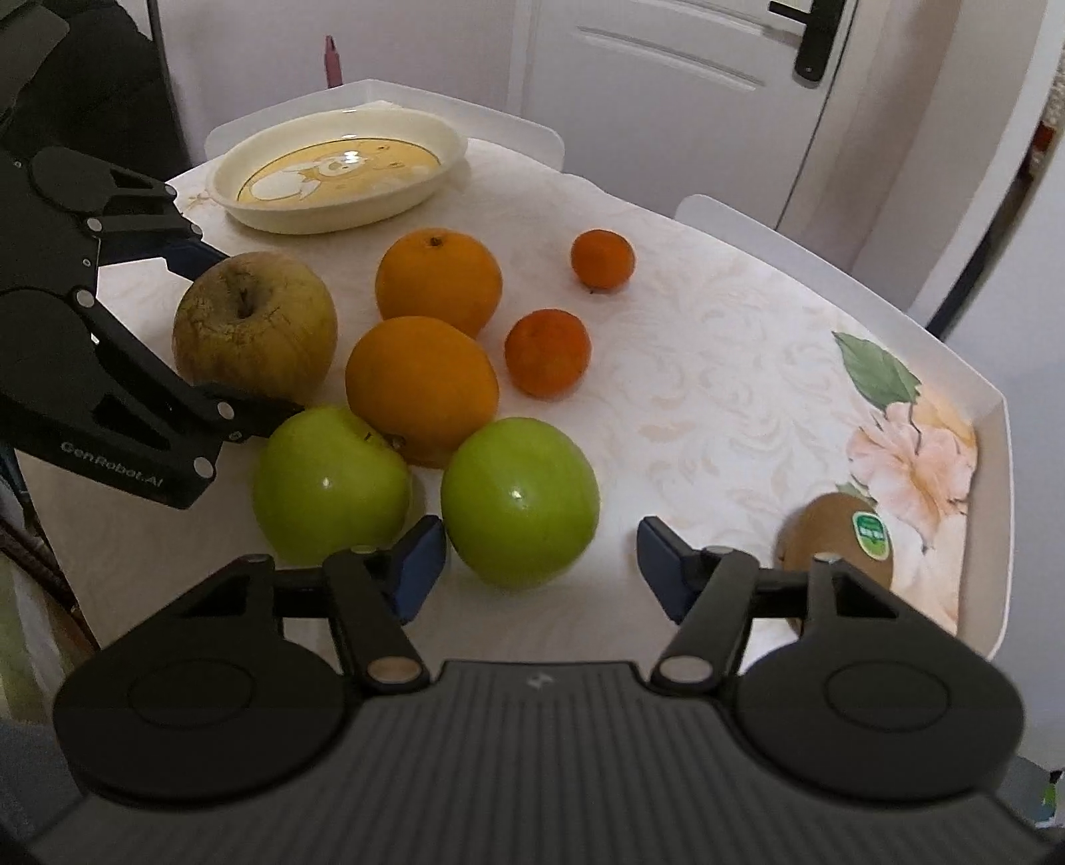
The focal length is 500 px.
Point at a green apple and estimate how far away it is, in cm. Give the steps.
Pixel: (519, 491)
Edges: (471, 435), (566, 567)
Apparent size = sqrt((566 - 471)^2 + (567 - 435)^2) = 163 px
True size: about 5.0 cm
Depth = focal length * true size / apparent size = 500 * 5.0 / 163 = 15.3 cm
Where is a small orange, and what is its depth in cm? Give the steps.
Pixel: (549, 346)
Edges: (507, 369), (588, 336)
Apparent size = sqrt((588 - 507)^2 + (369 - 336)^2) = 87 px
True size: about 3.7 cm
Depth = focal length * true size / apparent size = 500 * 3.7 / 87 = 21.3 cm
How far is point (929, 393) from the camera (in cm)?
24.9
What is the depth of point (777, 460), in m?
0.216
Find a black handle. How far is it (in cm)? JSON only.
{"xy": [815, 49], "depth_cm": 67.1}
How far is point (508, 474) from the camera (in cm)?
14.2
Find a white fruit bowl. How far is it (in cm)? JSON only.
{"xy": [401, 124], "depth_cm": 37.6}
